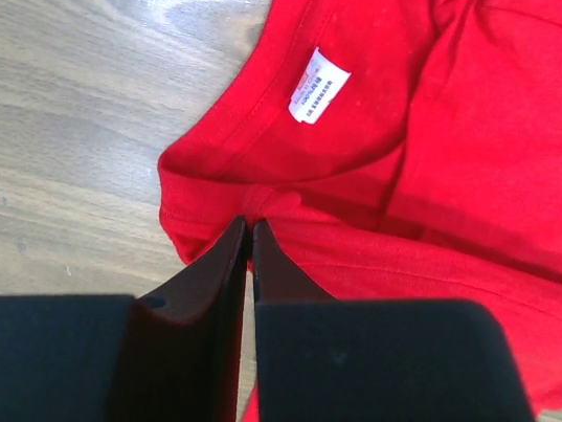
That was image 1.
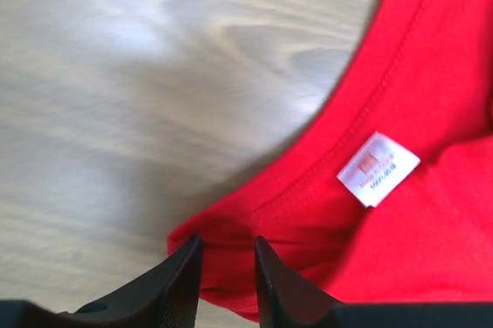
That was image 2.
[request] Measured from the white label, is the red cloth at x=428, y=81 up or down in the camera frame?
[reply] Up
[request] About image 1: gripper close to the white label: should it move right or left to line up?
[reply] Right
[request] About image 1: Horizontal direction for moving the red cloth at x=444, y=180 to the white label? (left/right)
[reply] Left
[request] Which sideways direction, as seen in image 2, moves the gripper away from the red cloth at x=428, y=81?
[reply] Left
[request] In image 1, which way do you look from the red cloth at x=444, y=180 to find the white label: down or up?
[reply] Up
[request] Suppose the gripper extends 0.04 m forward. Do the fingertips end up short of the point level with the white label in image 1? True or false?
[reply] True
